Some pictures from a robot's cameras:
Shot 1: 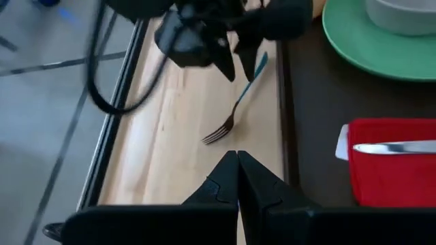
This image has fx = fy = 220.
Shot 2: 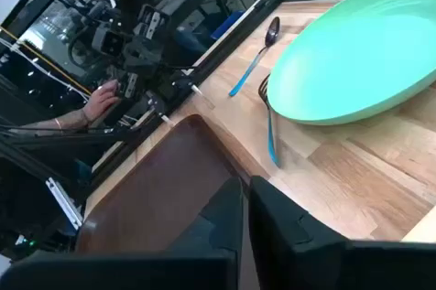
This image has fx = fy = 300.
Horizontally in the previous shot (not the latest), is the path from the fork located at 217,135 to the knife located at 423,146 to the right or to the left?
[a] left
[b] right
[b] right
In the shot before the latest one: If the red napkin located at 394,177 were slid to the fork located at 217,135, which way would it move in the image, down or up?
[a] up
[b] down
[a] up
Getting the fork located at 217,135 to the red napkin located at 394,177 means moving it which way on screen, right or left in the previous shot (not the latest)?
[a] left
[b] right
[b] right
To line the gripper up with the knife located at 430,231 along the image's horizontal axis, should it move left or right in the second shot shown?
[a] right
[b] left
[a] right
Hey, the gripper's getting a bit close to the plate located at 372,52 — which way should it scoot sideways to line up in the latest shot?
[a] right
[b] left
[a] right
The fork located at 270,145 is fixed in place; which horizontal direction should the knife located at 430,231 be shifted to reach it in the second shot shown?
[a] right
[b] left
[b] left
